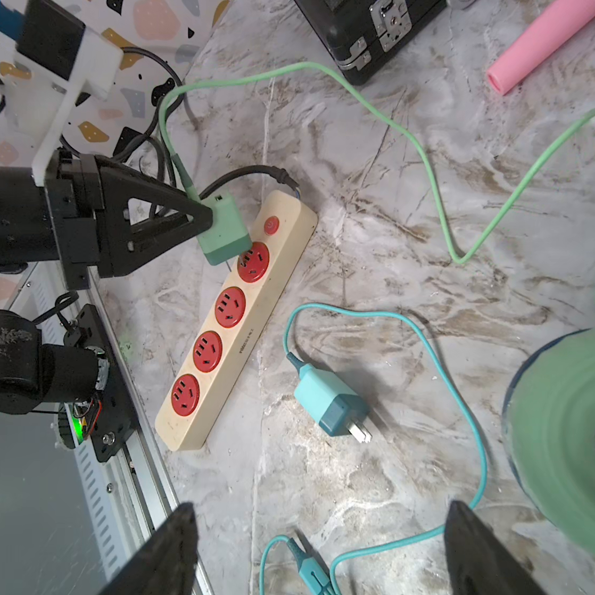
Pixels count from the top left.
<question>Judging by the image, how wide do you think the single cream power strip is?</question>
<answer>52 millimetres</answer>
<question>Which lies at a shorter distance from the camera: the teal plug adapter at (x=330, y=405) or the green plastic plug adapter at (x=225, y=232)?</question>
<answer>the teal plug adapter</answer>
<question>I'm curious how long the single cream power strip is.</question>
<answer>245 millimetres</answer>
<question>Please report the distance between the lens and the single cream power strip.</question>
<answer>337 millimetres</answer>
